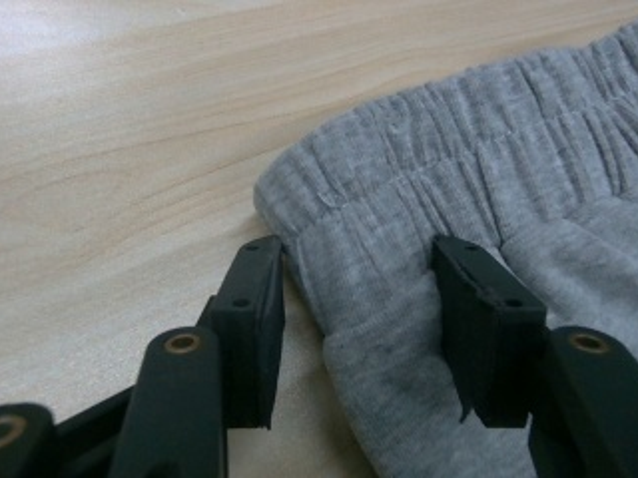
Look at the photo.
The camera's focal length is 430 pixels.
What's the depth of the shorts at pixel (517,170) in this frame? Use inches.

5.0

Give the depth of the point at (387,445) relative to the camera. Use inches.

3.3

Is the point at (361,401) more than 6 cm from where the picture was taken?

yes

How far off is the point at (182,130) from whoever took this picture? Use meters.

0.130

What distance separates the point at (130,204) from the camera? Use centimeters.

11.8

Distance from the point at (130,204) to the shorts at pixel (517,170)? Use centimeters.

11.1

